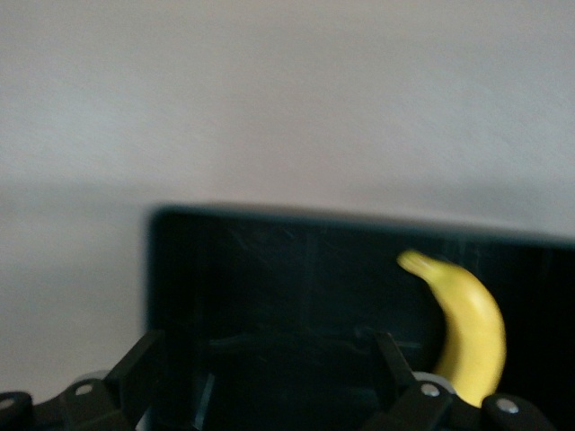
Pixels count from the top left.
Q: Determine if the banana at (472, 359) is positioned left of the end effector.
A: no
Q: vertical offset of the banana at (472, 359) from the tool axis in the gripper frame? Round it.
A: down: 6 cm
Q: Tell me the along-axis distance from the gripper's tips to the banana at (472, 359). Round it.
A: 10 cm
